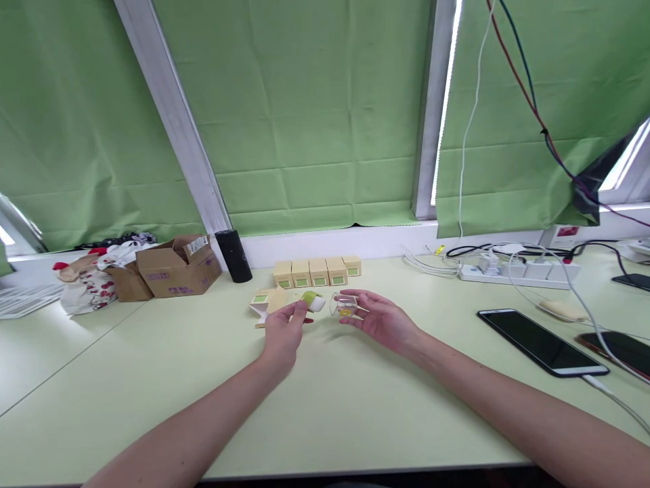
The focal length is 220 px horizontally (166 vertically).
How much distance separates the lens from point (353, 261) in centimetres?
66.9

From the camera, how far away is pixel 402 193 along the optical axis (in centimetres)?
82.8

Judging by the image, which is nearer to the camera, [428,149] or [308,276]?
[308,276]

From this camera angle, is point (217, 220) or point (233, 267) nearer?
point (233, 267)

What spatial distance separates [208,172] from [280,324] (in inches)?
26.13

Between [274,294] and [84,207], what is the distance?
2.854ft

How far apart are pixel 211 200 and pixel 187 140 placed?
0.768 ft

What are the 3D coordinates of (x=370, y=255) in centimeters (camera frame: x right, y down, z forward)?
(16.3, 5.4, 81.6)

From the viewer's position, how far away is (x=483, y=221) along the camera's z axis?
2.619 feet

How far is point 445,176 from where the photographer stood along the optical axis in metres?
0.737

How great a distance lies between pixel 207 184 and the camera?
0.690 meters

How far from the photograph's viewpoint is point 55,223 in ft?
2.532

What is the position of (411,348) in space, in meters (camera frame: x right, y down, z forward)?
(0.123, 0.201, 0.326)

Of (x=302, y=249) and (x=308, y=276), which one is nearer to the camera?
(x=308, y=276)

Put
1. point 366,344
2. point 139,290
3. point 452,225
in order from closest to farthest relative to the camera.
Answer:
point 366,344 < point 139,290 < point 452,225

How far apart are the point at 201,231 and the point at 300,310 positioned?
2.124 feet

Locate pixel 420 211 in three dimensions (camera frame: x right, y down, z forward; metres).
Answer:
(0.348, -0.160, 0.826)

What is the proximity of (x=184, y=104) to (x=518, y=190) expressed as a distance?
1101 millimetres

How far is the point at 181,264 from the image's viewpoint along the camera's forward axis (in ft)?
1.886

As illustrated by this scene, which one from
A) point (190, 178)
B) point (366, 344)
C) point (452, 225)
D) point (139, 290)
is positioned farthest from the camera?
point (452, 225)

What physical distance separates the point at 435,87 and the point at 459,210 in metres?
0.469

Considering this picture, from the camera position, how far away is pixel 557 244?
2.717ft

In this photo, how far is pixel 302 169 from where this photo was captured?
29.02 inches
